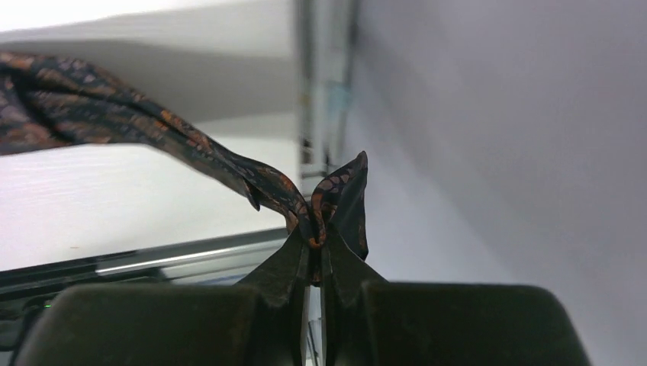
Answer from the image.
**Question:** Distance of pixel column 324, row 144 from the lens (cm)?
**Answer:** Close to 26.8 centimetres.

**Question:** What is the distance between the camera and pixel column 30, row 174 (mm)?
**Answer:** Somewhere near 213 millimetres.

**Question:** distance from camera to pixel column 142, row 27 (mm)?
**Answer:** That's 158 millimetres.

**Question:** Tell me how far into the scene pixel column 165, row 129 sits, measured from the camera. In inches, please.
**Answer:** Somewhere near 7.1 inches.

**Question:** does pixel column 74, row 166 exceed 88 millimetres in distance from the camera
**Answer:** yes

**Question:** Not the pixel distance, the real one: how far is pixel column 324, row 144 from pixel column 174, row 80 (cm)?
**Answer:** 12.3 centimetres or so.

